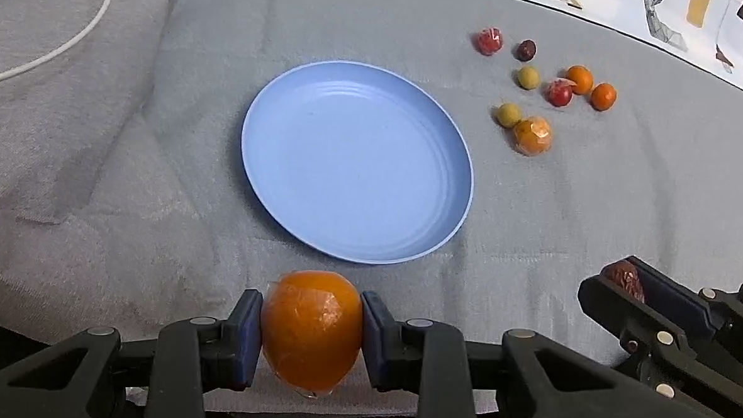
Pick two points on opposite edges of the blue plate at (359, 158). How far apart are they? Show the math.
Real size ≈ 20.2 cm
Edges: (248, 108), (466, 217)
Size in pixels = sqrt((466 - 248)^2 + (217 - 108)^2) = 244 px
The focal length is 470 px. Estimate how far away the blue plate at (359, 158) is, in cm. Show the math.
Depth = focal length * real size / size in pixels = 470 * 20.2 / 244 = 38.9 cm
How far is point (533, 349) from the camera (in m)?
0.088
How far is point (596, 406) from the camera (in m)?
0.061
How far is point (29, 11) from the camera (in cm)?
23.8
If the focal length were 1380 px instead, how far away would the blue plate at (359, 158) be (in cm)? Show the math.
Depth = focal length * real size / size in pixels = 1380 * 20.2 / 244 = 114.2 cm
